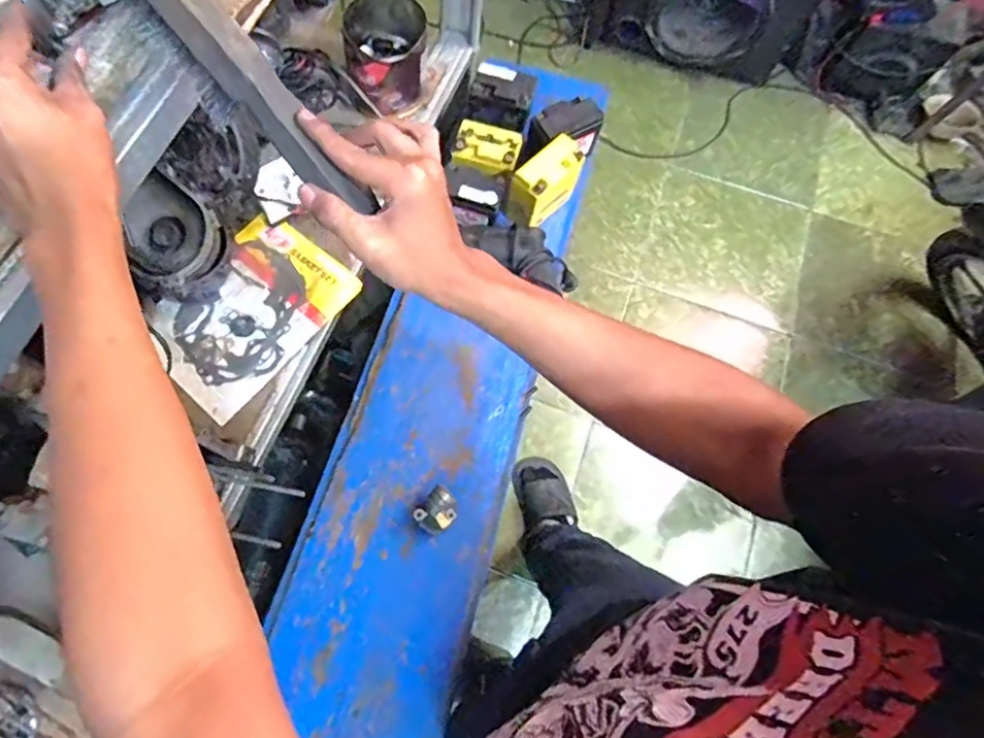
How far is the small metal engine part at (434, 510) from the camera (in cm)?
86.9
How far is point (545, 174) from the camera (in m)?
0.98
